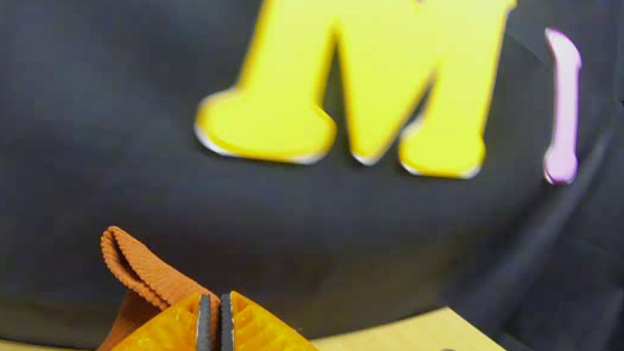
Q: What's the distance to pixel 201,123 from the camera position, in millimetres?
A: 301
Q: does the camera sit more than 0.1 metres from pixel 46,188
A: Yes.
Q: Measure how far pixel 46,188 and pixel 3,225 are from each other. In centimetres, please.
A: 6
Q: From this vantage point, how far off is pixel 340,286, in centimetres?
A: 49
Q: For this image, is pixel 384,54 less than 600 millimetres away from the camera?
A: Yes.
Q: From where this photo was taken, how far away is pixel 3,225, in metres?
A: 0.25
